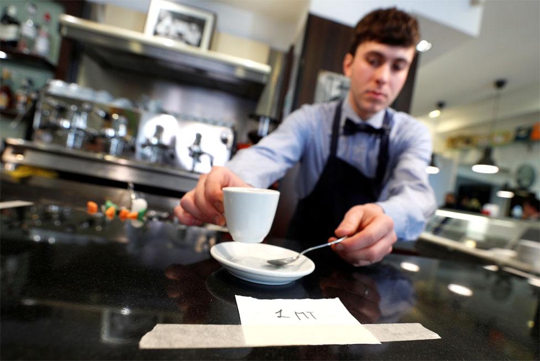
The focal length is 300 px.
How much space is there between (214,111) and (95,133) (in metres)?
1.10

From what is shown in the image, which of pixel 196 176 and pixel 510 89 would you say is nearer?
pixel 510 89

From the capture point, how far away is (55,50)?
2.44 m

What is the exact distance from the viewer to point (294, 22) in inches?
104

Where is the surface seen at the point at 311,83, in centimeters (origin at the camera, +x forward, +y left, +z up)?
(224, -31, 72)

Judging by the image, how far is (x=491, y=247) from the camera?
159cm

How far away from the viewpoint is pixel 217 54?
7.21 ft

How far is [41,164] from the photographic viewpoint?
1865 millimetres

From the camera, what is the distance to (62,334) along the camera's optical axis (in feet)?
0.85

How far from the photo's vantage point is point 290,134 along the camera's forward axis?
1221 mm

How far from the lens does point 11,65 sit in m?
2.40

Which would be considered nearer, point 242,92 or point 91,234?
point 91,234

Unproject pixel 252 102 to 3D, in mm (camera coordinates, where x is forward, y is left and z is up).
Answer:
(2996, 179, 773)

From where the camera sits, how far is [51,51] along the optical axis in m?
2.44

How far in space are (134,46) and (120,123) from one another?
1.82ft

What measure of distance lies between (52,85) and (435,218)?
3.00 metres

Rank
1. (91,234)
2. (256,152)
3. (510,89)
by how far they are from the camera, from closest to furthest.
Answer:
(91,234), (256,152), (510,89)

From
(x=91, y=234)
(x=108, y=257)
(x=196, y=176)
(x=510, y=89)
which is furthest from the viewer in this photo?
(x=196, y=176)

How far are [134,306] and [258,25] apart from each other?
2.64m

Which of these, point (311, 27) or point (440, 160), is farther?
point (440, 160)

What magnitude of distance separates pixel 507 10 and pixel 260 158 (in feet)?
3.74

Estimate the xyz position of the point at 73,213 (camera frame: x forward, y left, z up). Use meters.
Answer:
(0.77, 0.50, -0.08)

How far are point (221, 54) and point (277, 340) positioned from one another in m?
2.22
